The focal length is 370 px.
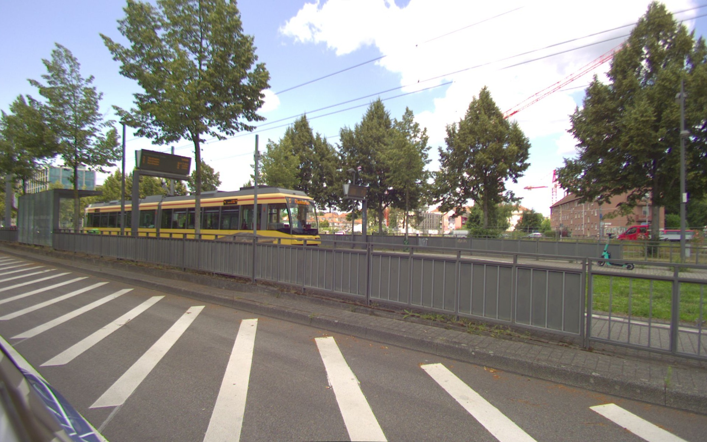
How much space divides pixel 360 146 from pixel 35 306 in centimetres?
2697

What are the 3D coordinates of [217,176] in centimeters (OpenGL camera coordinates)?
(-1084, 350, -3057)

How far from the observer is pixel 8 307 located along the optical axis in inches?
271

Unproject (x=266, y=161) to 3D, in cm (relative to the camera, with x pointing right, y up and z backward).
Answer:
(-559, 382, -2504)

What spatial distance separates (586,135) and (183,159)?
2335 centimetres

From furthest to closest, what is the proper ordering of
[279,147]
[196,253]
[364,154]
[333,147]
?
[333,147] > [364,154] > [279,147] > [196,253]

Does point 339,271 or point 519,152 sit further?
point 519,152

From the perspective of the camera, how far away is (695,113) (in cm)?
1893

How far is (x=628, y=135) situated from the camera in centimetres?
1985

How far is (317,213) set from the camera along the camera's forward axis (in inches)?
718

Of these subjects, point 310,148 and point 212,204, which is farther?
point 310,148

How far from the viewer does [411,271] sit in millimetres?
5095

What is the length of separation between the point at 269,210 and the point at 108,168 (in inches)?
283

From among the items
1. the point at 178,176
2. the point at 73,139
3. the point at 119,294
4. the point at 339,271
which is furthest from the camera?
the point at 73,139

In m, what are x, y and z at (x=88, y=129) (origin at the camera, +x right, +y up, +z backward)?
(-11.27, 3.84, -15.98)

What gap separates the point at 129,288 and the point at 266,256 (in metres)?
4.29

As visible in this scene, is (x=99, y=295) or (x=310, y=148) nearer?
(x=99, y=295)

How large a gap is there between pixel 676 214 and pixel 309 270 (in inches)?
3755

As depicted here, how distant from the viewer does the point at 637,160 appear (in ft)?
71.3

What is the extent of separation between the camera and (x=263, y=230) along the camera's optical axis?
18252 millimetres

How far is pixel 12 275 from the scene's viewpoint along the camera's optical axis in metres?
11.4

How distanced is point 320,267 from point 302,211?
13.3 m

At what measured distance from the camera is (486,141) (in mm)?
26356
